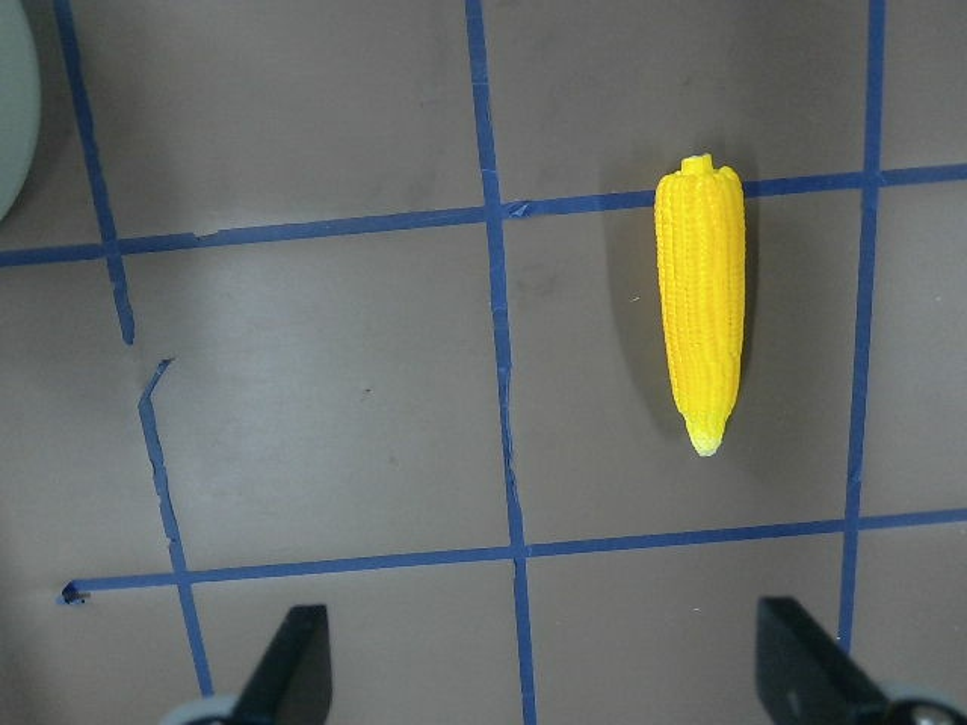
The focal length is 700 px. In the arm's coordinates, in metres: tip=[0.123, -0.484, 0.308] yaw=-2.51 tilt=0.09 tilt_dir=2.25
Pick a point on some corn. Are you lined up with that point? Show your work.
Corn: pixel (700, 215)
Going straight down, the gripper lands at: (506, 362)
Gap right in the image ≈ 0.110 m
Gap up in the image ≈ 0.092 m
Image right, in the arm's axes = (cos(yaw), sin(yaw)) = (cos(-2.51), sin(-2.51)) = (-0.807, -0.590)
Image up, in the arm's axes = (-sin(yaw), cos(yaw)) = (0.590, -0.807)
Move = gap right * image right + gap up * image up = 0.110 * (-0.807, -0.590) + 0.092 * (0.590, -0.807) = (-0.034, -0.139) m
New position = tip + move = (0.123, -0.484) + (-0.034, -0.139) = (0.089, -0.623) m
Distance to move = sqrt((-0.034)^2 + (-0.139)^2) = 0.143 m
Lined up (within 0.02 m)? 0.143 >= 0.02, so no
